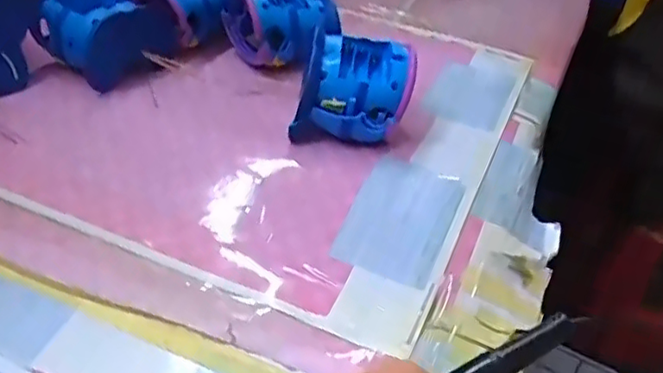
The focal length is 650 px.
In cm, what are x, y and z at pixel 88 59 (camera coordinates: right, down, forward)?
(-19.5, -10.2, 52.2)

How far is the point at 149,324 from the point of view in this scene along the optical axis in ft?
1.269

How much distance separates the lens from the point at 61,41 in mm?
535

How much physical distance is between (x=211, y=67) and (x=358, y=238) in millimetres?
233

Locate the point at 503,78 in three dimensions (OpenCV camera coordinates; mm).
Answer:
(165, -104, 622)

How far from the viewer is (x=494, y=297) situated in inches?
16.97

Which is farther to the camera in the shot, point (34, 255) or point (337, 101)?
point (337, 101)

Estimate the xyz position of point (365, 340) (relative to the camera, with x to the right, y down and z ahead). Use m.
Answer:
(0.021, 0.094, 0.398)

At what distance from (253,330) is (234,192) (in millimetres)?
110

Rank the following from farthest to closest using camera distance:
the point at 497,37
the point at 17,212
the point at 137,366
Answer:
the point at 497,37 → the point at 17,212 → the point at 137,366

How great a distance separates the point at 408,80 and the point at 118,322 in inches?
10.45

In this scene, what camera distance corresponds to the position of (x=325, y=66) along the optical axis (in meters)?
0.490

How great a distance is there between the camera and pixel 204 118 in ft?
1.697

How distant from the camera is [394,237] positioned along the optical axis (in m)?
0.452

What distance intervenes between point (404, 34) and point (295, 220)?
1.023ft

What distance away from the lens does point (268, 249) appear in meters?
0.439

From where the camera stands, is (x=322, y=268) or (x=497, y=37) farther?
(x=497, y=37)

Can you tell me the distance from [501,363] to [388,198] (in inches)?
9.62

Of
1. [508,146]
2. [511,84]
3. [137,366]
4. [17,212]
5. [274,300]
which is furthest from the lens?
[511,84]

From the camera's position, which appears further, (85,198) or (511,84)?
(511,84)

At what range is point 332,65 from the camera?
19.38 inches

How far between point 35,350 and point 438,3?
2.022 ft

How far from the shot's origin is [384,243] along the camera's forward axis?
45.1cm
